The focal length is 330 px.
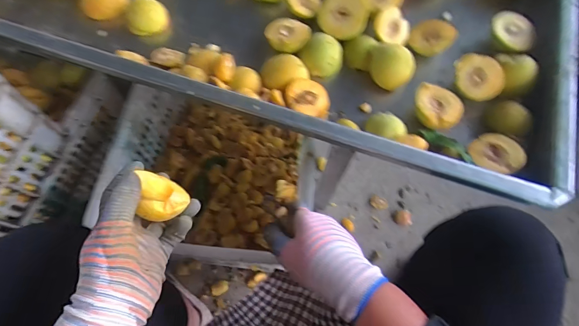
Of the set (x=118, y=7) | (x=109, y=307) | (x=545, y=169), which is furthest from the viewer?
(x=118, y=7)

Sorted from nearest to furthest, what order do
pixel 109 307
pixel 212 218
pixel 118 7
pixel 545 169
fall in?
pixel 109 307
pixel 545 169
pixel 118 7
pixel 212 218

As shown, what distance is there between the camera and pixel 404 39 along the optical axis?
49.4 cm

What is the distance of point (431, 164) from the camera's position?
38.2 cm

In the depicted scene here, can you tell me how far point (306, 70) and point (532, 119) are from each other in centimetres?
31.0

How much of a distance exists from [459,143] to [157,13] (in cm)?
46.7

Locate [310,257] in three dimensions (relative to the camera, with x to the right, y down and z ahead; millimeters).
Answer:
(21, 92, 326)

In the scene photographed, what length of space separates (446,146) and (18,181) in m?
0.612

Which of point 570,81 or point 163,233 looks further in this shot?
point 570,81

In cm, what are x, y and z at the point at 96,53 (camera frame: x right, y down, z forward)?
(-25.4, -14.4, 43.9)

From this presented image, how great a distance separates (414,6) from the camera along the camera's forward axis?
56.9cm

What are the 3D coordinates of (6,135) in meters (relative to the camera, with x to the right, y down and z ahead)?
(-0.390, -0.038, 0.460)

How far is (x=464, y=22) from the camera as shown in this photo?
519mm

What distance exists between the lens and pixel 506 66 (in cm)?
45.9

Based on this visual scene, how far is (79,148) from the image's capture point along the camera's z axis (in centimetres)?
65.3

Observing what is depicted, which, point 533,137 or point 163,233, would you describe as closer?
point 163,233

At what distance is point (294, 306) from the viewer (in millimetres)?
534

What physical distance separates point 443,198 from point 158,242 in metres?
0.731

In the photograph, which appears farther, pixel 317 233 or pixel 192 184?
pixel 192 184

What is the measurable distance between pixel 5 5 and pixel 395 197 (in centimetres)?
88.5

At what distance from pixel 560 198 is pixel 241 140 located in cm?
58.3

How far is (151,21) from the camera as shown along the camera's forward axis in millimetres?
499

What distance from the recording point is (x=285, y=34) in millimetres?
479
